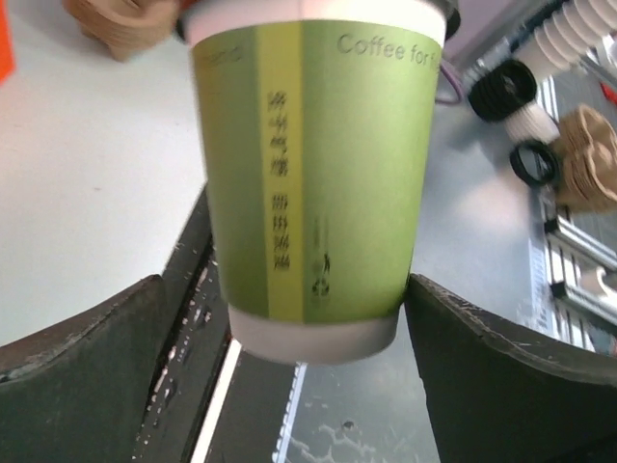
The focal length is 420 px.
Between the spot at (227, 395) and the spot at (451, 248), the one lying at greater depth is the spot at (451, 248).
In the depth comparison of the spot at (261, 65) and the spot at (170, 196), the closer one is the spot at (261, 65).
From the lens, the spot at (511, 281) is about 62.7 cm away.
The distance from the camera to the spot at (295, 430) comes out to 37.7 cm.
